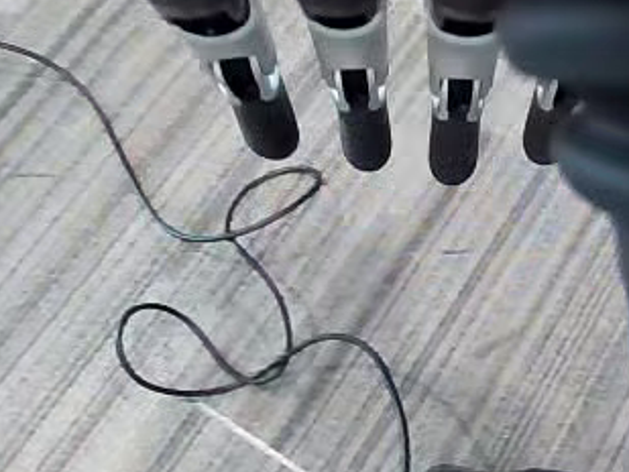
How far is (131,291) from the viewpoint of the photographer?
651mm

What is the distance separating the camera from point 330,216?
638 millimetres

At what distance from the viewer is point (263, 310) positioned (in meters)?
0.620

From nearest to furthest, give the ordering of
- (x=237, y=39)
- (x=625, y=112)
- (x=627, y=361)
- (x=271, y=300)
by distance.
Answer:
(x=625, y=112)
(x=237, y=39)
(x=627, y=361)
(x=271, y=300)

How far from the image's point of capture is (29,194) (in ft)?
2.317

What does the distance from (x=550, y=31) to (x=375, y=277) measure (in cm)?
56.3

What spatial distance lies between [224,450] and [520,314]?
0.991 feet

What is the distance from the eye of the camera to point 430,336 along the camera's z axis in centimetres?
57.7

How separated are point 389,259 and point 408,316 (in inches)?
2.41

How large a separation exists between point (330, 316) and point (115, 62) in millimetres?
374

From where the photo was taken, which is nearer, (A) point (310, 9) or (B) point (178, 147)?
(A) point (310, 9)

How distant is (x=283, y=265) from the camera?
63.1cm

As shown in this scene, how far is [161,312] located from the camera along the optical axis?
0.638m

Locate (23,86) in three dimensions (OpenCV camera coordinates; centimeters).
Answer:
(-30.2, -15.7, 75.1)

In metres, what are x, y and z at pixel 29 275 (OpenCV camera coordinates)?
(-0.271, 0.042, 0.675)

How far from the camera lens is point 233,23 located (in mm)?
113

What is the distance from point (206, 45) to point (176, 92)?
621 mm

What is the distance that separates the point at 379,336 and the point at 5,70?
19.79 inches

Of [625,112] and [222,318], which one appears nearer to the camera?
[625,112]

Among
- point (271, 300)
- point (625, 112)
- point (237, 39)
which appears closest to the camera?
point (625, 112)

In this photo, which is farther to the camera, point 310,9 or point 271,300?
point 271,300

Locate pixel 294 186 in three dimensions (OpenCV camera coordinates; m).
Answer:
(-0.019, -0.050, 0.656)

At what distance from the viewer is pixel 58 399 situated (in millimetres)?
627
